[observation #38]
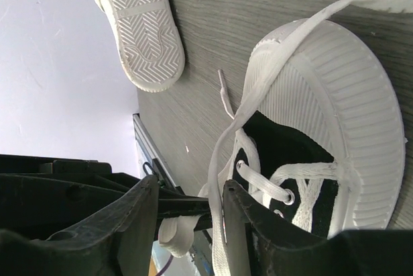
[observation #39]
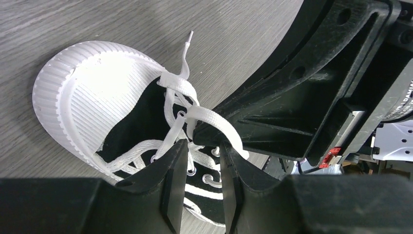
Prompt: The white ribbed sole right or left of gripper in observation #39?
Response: Left

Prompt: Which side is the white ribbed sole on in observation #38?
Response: Right

